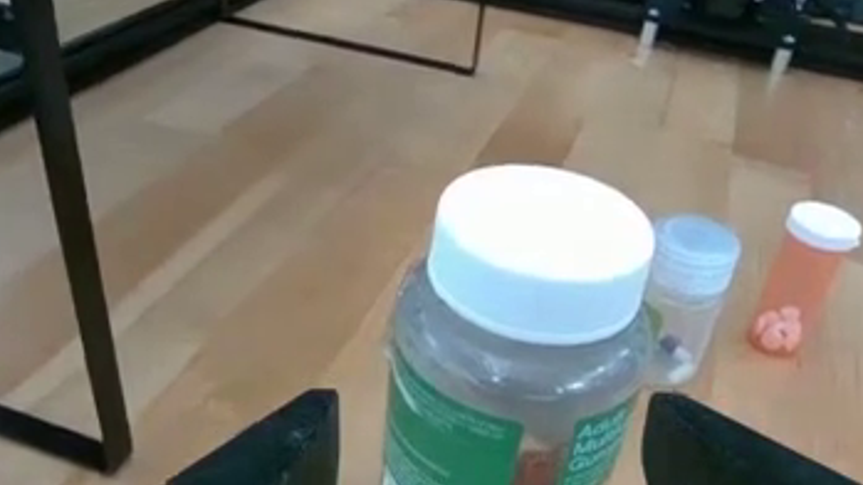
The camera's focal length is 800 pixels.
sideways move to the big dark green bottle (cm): 1.1 to the right
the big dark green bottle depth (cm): 17.7
